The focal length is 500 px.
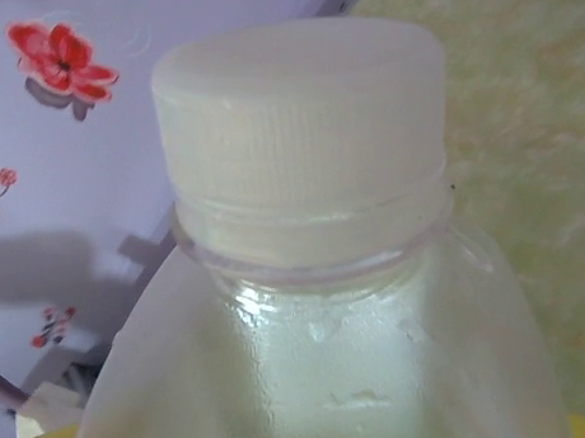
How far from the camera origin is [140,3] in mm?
576

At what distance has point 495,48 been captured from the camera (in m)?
0.480

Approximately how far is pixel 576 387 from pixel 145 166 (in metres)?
0.542

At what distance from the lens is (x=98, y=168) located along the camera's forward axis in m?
0.626

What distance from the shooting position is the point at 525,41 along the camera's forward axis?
462 millimetres

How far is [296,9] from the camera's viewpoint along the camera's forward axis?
68.7 centimetres

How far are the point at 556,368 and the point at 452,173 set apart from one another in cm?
19.2

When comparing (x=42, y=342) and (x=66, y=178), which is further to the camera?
(x=42, y=342)

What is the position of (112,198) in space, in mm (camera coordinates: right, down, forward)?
(-232, -26, 650)

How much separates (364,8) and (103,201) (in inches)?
16.35

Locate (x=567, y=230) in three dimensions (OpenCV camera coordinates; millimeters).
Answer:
(213, 9, 371)

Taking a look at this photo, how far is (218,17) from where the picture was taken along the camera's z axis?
2.073 ft

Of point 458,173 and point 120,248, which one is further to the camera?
point 120,248

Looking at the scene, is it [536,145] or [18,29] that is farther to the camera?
[18,29]

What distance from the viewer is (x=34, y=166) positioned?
58.4 centimetres

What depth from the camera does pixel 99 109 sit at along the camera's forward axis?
23.59 inches

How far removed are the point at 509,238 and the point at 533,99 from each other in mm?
133
